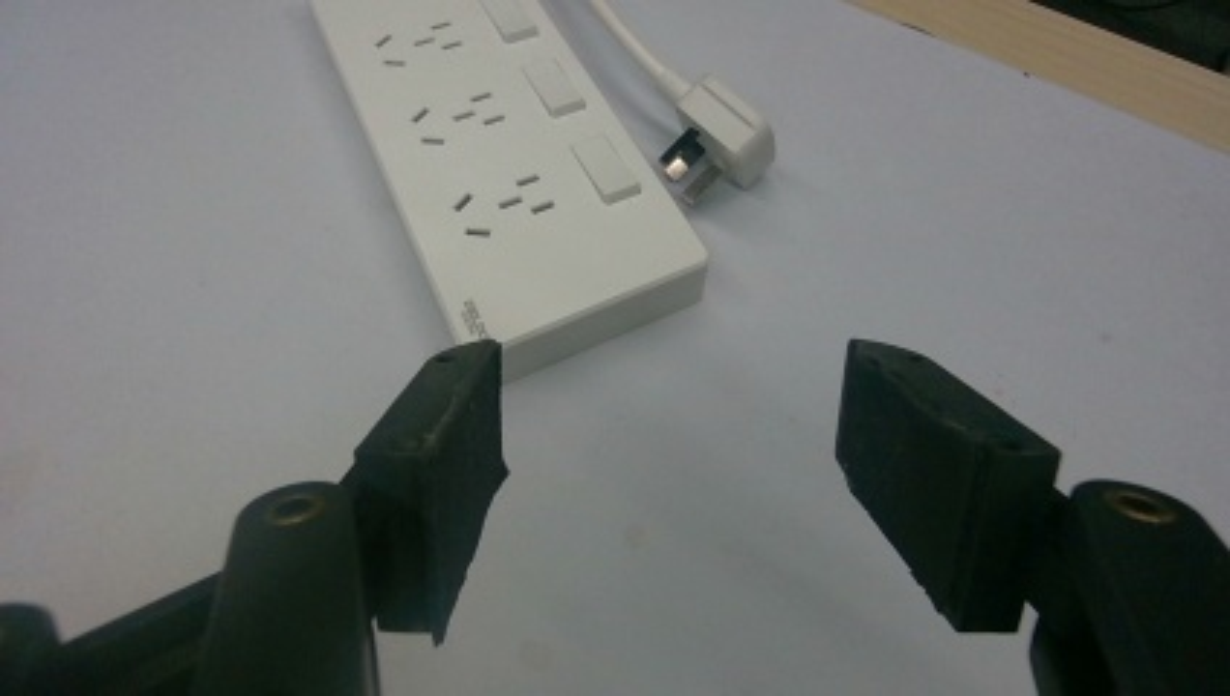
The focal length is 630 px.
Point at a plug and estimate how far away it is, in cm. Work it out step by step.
Pixel: (723, 146)
Edge pixels: (676, 112), (750, 186)
Apparent size = sqrt((750 - 676)^2 + (186 - 112)^2) = 105 px
Real size: about 3.9 cm
Distance from the camera = focal length * real size / apparent size = 630 * 3.9 / 105 = 23.4 cm
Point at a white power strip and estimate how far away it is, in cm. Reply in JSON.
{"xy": [558, 245], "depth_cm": 20.6}
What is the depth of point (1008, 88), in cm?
28.3
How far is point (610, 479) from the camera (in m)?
0.20
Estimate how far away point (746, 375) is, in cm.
21.5
